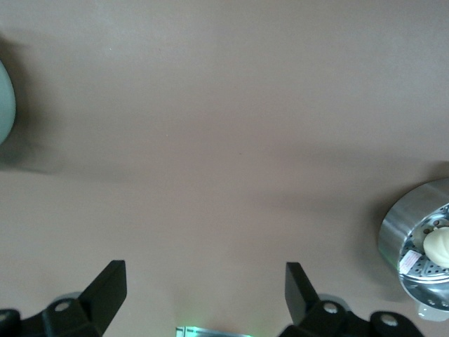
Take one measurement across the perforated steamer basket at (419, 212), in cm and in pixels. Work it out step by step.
Actual span ≈ 20.7 cm
Edges: (413, 189), (413, 298)
Apparent span = 298 − 189 = 109 px
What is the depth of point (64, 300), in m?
0.110
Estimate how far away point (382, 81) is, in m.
0.455
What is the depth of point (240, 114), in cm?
48.6
